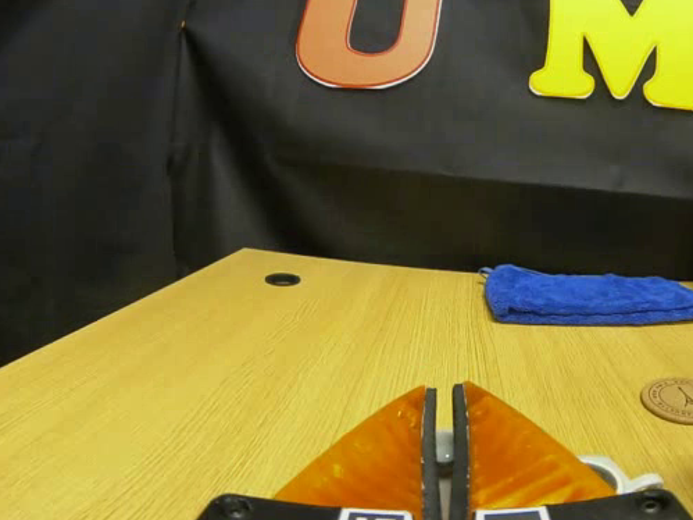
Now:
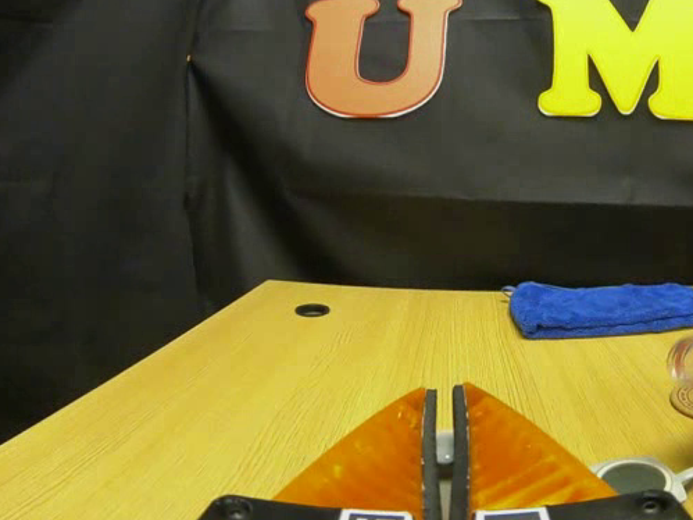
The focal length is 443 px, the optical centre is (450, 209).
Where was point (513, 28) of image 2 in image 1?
[509, 6]
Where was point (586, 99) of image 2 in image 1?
[579, 81]
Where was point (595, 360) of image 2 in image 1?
[565, 347]
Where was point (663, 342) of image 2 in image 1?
[640, 336]
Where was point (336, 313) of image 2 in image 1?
[306, 284]
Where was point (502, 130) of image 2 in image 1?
[490, 107]
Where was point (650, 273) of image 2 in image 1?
[634, 264]
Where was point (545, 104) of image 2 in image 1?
[536, 84]
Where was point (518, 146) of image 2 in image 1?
[506, 125]
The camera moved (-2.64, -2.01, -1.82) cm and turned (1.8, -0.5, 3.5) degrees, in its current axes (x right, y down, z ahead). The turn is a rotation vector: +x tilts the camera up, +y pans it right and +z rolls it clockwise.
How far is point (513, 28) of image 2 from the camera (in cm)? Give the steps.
In image 1: (509, 6)
Lens distortion: too large to triangulate
Depth: about 75.0 cm
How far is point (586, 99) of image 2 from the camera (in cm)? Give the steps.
In image 1: (579, 81)
Lens distortion: too large to triangulate
Depth: about 73.6 cm
